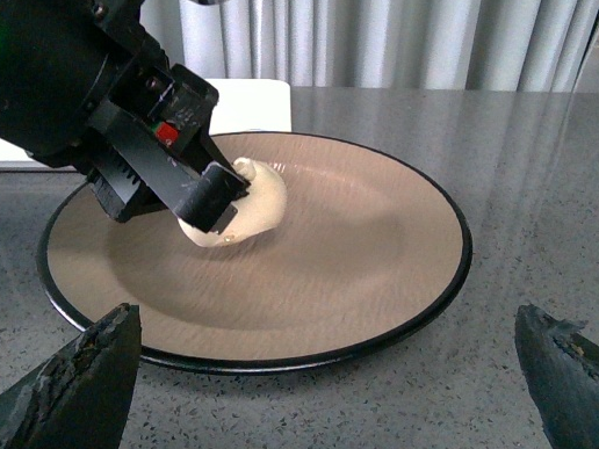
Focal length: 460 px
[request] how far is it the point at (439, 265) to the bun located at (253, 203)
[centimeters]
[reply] About 9.3 cm.
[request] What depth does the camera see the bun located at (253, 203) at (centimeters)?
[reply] About 22.9 cm.
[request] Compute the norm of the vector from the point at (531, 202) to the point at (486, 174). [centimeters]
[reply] About 5.2 cm.
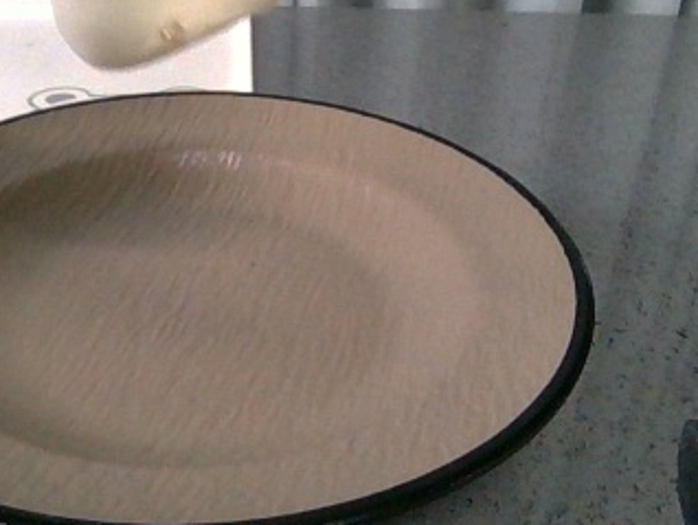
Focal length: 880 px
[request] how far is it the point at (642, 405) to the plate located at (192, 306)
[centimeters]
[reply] About 14.2 cm.
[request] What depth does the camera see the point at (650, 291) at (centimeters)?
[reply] About 33.9 cm.
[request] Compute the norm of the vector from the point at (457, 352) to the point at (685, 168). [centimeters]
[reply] About 25.2 cm.
